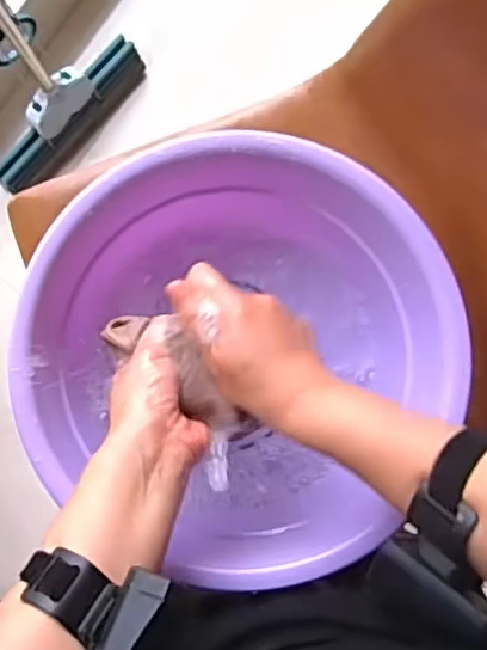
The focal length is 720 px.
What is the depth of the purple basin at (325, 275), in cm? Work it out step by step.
Edge pixels: (7, 360), (470, 360)
Physical span ≈ 36.7 cm
Span in the image = 470 - 7 = 463 px
Distance = focal length * physical span / span in the image = 720 * 36.7 / 463 = 57.1 cm
